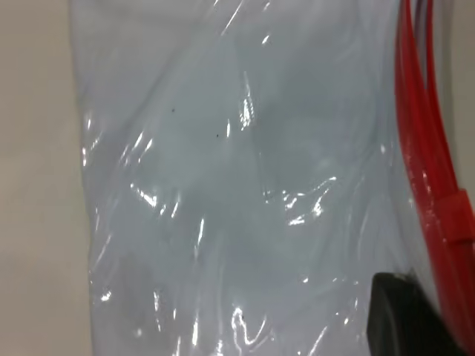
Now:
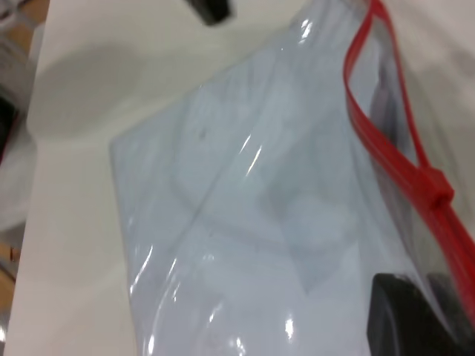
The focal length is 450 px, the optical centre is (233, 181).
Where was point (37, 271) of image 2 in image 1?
out of view
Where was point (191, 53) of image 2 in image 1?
out of view
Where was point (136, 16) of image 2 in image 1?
out of view
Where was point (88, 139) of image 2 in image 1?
out of view
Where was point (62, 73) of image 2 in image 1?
out of view
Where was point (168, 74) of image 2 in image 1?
out of view
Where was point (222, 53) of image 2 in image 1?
out of view
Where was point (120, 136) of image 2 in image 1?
out of view
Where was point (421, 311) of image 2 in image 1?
on the gripper
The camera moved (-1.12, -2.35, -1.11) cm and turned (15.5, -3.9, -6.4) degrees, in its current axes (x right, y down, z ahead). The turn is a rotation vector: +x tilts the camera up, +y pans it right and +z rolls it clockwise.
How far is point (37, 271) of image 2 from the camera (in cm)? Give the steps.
Match in image 1: out of view, so can't triangulate
Depth by eye ≈ 35.2 cm
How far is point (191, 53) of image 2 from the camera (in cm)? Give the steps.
Match in image 1: out of view, so can't triangulate
Depth by eye ≈ 40.9 cm
